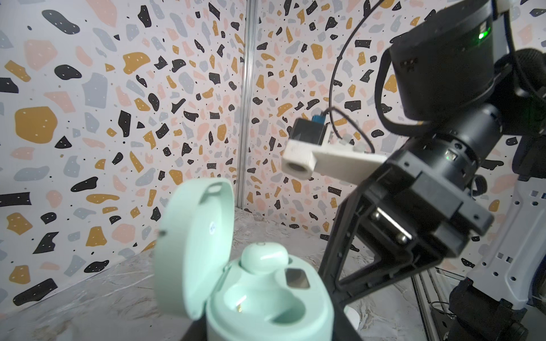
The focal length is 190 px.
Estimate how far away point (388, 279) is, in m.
0.133
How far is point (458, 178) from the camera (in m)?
0.142
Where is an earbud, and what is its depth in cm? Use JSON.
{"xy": [264, 257], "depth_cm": 7.8}
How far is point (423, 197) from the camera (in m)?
0.118
